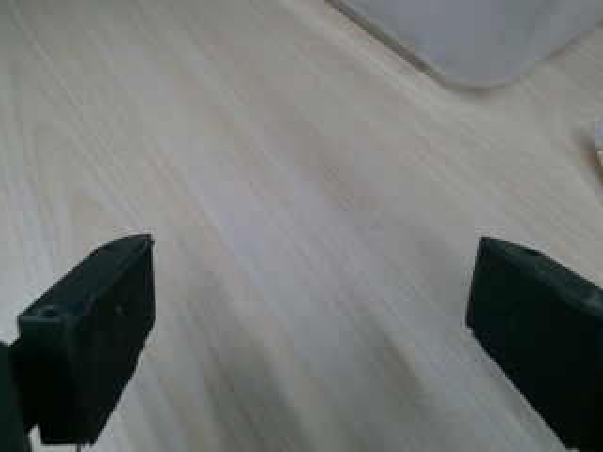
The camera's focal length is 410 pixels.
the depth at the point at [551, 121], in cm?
18.0
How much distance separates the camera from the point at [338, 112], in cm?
17.4
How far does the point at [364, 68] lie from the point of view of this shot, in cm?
18.9
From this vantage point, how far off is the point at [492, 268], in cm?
8.1
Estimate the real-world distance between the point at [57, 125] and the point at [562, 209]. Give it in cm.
19.9
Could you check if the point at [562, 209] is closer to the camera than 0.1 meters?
no
